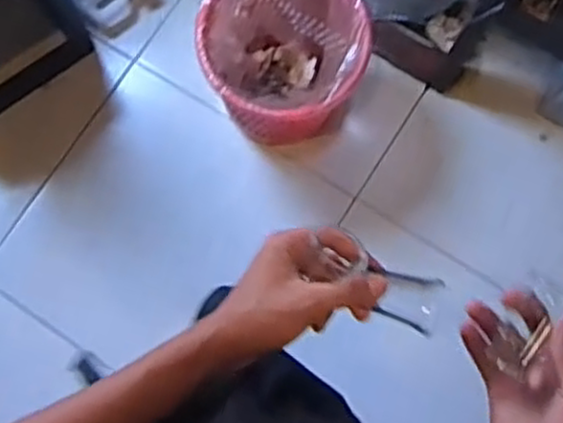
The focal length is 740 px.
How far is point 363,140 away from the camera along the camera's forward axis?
1.669 m

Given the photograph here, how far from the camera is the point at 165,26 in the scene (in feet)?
5.713

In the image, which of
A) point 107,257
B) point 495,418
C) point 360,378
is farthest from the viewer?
point 107,257

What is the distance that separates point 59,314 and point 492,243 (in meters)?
0.955

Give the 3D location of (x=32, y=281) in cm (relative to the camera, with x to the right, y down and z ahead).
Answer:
(-53.9, 15.2, 158.4)

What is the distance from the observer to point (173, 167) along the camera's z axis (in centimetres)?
165.9

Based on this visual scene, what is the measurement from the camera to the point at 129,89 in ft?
5.653

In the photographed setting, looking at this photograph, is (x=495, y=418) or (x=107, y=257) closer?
(x=495, y=418)

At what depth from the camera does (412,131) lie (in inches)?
65.98

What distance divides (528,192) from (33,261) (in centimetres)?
110.3

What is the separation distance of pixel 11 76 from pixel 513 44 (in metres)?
1.129

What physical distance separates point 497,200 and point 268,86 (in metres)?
0.570

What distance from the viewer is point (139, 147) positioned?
1681mm

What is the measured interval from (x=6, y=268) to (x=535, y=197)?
117.6 centimetres

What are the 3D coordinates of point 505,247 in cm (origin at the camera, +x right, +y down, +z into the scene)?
(49.2, 7.8, 166.7)

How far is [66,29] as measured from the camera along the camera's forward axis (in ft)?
5.465

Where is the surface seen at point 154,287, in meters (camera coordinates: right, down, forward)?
(-0.272, 0.163, 1.585)

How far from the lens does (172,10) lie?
1743 millimetres

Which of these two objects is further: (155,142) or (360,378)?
(155,142)

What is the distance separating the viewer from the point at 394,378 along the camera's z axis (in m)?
1.329

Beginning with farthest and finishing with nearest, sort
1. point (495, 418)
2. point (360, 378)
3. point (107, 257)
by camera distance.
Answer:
1. point (107, 257)
2. point (360, 378)
3. point (495, 418)

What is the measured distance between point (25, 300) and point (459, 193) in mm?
979

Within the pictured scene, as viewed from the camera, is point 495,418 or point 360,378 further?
point 360,378
